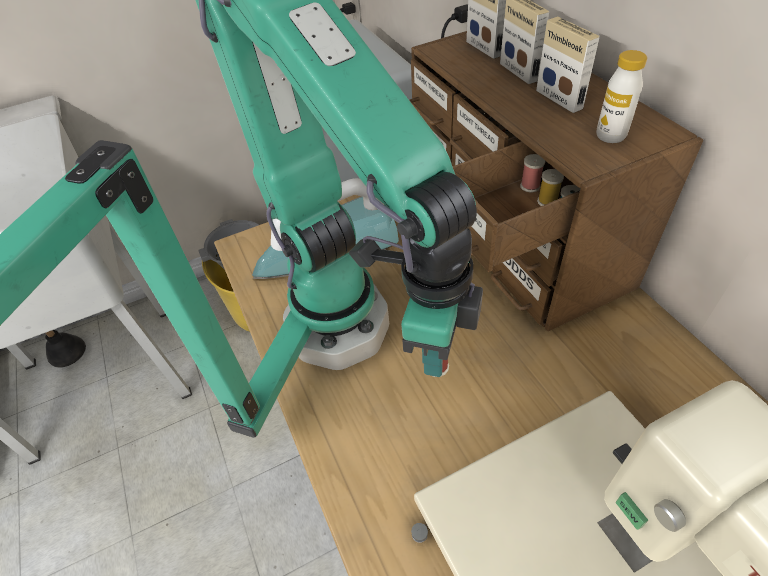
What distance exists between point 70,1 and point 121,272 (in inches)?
37.99

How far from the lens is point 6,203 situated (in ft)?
5.175

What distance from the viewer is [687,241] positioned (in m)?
0.800

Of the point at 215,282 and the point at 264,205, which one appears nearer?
the point at 215,282

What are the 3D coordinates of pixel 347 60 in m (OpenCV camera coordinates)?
(-0.032, -0.199, 0.467)

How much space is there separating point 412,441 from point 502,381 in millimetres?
171

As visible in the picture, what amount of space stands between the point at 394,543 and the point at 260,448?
43.93 inches

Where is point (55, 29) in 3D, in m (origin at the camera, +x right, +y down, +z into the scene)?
(-0.899, -0.707, 1.459)

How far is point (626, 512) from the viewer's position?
0.510 m

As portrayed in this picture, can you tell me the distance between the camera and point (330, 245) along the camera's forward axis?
0.720 meters

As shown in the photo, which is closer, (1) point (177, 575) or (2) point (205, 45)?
(1) point (177, 575)

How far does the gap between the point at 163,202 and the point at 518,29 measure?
5.012 ft

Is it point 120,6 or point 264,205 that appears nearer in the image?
point 120,6

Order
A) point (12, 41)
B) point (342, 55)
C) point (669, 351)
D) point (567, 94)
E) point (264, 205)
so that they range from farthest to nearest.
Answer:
point (264, 205)
point (12, 41)
point (669, 351)
point (567, 94)
point (342, 55)

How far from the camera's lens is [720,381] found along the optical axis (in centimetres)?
80.0

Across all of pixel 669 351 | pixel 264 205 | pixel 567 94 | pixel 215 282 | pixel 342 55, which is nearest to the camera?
pixel 342 55

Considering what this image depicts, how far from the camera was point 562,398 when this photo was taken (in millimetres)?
800

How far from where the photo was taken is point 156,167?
1.846 m

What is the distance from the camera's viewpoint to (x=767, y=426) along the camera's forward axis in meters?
0.435

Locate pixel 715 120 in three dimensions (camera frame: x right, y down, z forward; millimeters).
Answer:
(426, -215, 685)

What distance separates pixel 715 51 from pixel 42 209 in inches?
29.08

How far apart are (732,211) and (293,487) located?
1.362 m

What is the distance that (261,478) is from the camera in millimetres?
1639
